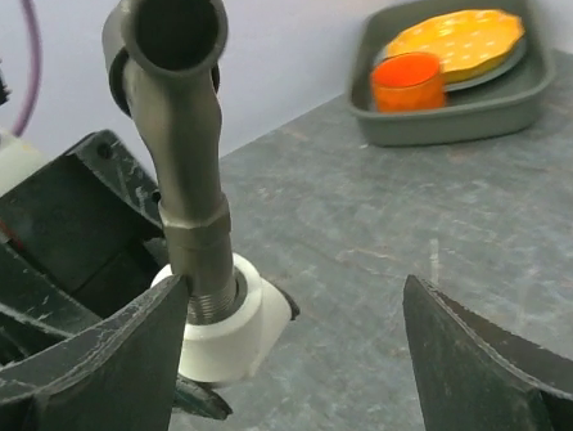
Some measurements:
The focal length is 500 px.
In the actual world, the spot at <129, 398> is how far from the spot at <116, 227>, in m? 0.157 m
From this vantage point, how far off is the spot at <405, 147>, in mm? 641 mm
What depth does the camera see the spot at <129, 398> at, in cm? 9.7 cm
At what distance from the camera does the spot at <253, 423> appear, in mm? 420 mm
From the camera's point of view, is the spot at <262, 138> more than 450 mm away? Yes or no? yes
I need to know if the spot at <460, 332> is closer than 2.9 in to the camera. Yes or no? no
